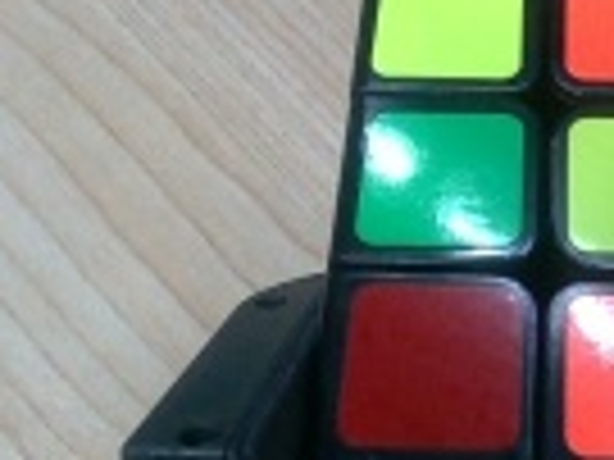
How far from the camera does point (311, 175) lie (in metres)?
0.161

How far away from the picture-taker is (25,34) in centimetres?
18.8

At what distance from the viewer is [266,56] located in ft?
0.578

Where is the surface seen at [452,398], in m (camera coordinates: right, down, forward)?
(0.010, 0.012, 0.068)

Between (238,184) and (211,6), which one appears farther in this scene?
(211,6)

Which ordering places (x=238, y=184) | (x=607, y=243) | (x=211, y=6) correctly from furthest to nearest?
1. (x=211, y=6)
2. (x=238, y=184)
3. (x=607, y=243)

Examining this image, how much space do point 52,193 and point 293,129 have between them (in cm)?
3.9

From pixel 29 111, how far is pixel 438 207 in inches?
4.57

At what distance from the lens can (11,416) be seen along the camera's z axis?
0.487 feet

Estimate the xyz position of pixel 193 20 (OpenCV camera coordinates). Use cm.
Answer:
(-1.8, -3.6, 18.3)

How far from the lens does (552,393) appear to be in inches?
2.64

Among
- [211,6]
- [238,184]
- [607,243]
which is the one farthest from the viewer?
[211,6]

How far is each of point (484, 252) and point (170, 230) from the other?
0.304 feet

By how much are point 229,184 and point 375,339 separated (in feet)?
0.307

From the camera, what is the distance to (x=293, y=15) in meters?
0.180

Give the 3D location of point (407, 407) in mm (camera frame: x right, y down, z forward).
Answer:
(7, 12, 69)

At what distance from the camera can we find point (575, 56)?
81mm

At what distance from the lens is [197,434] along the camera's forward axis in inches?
2.61

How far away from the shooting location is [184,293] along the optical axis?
15.4cm

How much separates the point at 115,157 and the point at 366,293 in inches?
4.04

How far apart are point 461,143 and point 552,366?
21mm

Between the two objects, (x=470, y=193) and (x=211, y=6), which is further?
(x=211, y=6)

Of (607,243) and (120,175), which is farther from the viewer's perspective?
(120,175)
